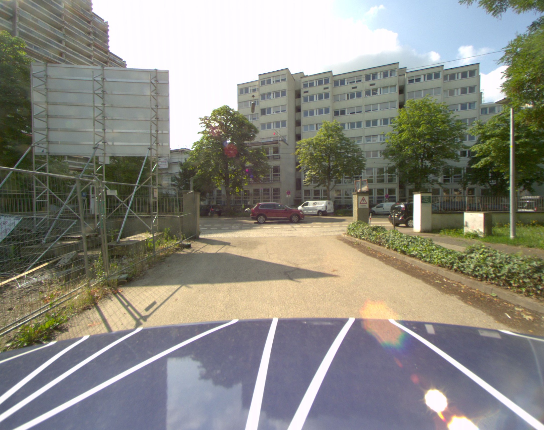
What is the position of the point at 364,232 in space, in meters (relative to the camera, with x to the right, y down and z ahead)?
(3.56, 0.66, 8.60)

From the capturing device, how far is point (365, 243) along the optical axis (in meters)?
7.44

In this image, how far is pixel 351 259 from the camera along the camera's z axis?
263 inches

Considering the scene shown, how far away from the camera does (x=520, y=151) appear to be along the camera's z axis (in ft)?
47.3

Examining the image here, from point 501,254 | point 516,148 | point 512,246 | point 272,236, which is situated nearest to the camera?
point 501,254

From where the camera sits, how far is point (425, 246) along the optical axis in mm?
8431

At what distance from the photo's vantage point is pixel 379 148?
38.3 m

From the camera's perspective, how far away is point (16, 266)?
609 centimetres

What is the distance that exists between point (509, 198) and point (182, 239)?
51449 mm

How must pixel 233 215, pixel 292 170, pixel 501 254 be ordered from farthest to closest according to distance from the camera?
pixel 292 170 → pixel 233 215 → pixel 501 254

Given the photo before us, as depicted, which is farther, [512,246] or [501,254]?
[512,246]

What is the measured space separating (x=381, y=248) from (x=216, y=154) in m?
25.5

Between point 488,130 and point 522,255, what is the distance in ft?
43.8

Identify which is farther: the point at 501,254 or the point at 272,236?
the point at 272,236

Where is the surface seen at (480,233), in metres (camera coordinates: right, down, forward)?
(8.01, 0.70, 8.56)

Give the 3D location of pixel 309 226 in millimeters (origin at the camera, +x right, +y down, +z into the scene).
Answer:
(2956, 863, 17798)

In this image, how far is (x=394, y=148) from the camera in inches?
1215

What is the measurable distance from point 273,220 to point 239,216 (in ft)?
35.8

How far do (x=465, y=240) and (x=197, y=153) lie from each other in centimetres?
2808

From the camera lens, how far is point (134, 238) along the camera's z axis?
9339mm

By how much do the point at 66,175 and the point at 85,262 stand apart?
47.3m

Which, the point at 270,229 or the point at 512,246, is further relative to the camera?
the point at 270,229

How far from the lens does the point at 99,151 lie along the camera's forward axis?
874 centimetres
